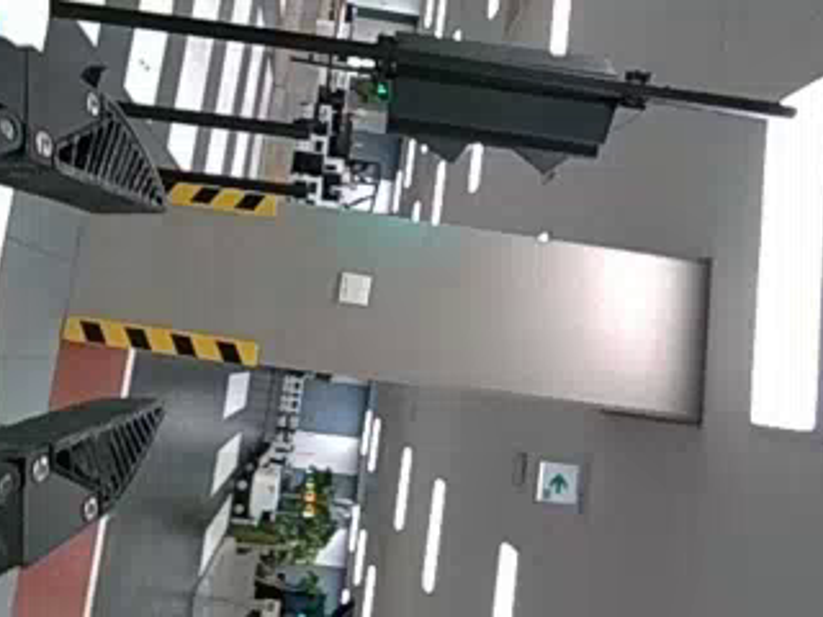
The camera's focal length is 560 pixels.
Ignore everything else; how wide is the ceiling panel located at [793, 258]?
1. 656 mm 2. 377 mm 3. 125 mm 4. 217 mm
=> 4.
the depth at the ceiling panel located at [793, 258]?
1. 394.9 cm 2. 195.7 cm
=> 2.
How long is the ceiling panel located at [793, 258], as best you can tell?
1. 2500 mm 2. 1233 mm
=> 2.
